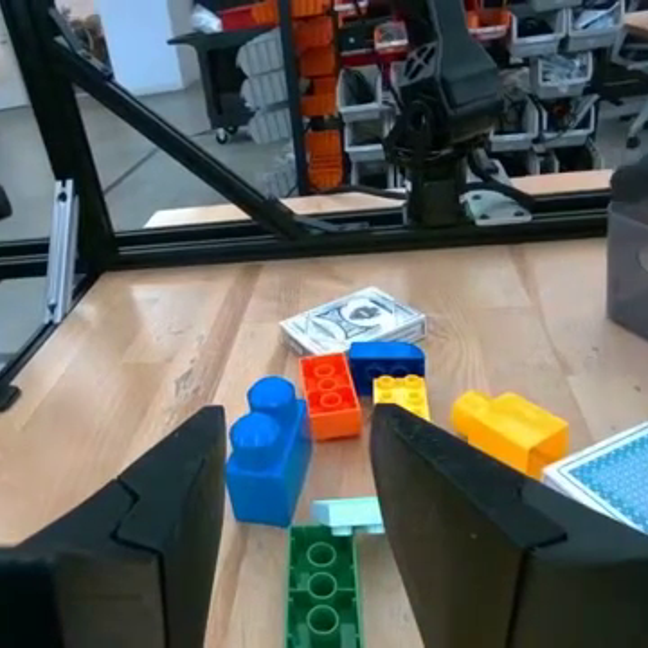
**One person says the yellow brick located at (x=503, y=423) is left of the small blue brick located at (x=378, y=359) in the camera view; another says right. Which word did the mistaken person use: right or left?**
left

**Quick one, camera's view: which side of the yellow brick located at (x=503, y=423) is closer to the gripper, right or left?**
left

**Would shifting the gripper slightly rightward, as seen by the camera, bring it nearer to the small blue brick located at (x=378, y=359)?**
yes

